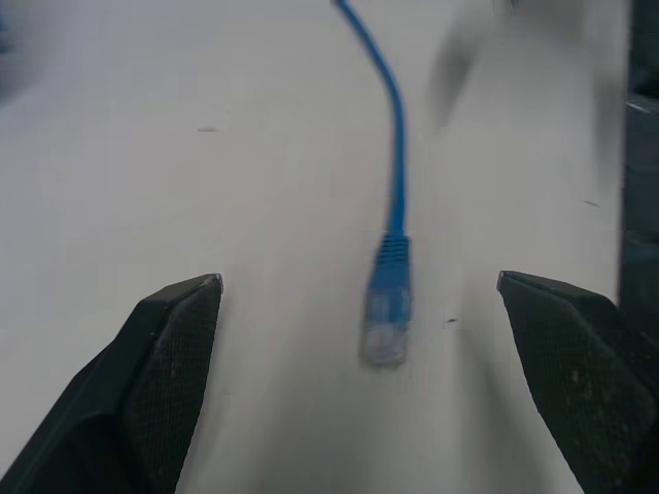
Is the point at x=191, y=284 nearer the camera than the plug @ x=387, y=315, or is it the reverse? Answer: the point at x=191, y=284
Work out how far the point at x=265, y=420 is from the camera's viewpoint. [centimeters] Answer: 10.7 cm
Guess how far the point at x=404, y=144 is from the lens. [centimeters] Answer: 16.2 cm
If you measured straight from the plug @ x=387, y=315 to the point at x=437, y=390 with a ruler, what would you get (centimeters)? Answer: 2.5 cm
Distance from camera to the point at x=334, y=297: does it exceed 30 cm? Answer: no
